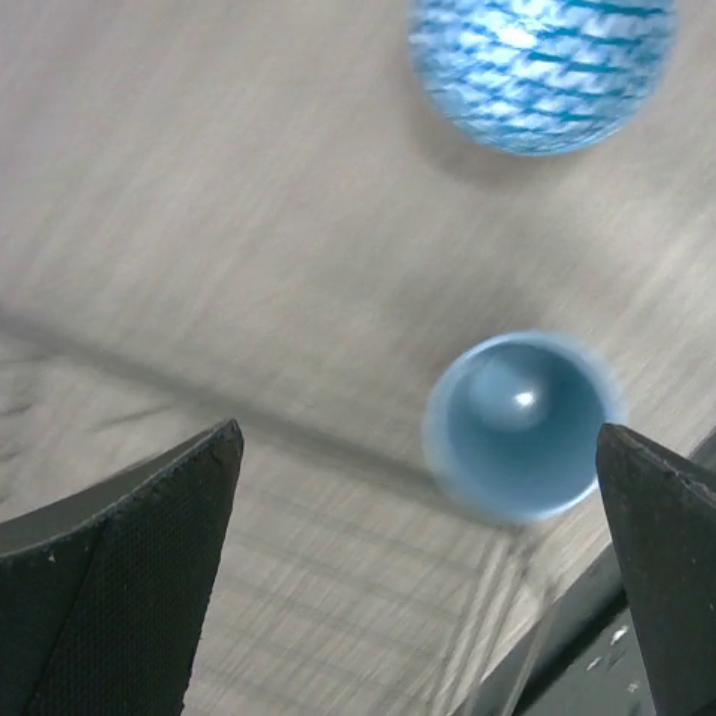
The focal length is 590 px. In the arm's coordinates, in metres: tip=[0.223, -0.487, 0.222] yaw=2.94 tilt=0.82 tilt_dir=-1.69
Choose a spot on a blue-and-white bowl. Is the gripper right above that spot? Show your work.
Blue-and-white bowl: pixel (531, 75)
Going straight down, the gripper lands at: (460, 372)
Error right in the picture ≈ 0.035 m
Error up in the picture ≈ 0.140 m
Picture right, in the arm's axes = (cos(yaw), sin(yaw)) = (cos(2.94), sin(2.94)) = (-0.980, 0.200)
Picture up, in the arm's axes = (-sin(yaw), cos(yaw)) = (-0.200, -0.980)
Move = error right × picture right + error up × picture up = 0.035 × (-0.980, 0.200) + 0.140 × (-0.200, -0.980) = (-0.062, -0.130) m
New position = tip + move = (0.223, -0.487) + (-0.062, -0.130) = (0.161, -0.617) m
Length of the move = √((-0.062)² + (-0.130)²) = 0.144 m
Lined up (within 0.02 m)? 0.144 ≥ 0.02, so no
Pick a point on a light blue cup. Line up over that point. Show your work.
Light blue cup: pixel (518, 409)
Going straight down, the gripper lands at: (460, 372)
Error right in the picture ≈ 0.032 m
Error up in the picture ≈ -0.019 m
Picture right, in the arm's axes = (cos(yaw), sin(yaw)) = (cos(2.94), sin(2.94)) = (-0.980, 0.200)
Picture up, in the arm's axes = (-sin(yaw), cos(yaw)) = (-0.200, -0.980)
Move = error right × picture right + error up × picture up = 0.032 × (-0.980, 0.200) + (-0.019) × (-0.200, -0.980) = (-0.028, 0.025) m
New position = tip + move = (0.223, -0.487) + (-0.028, 0.025) = (0.195, -0.462) m
Length of the move = √((-0.028)² + 0.025²) = 0.038 m
Lined up before moving (within 0.02 m)? 0.038 ≥ 0.02, so no
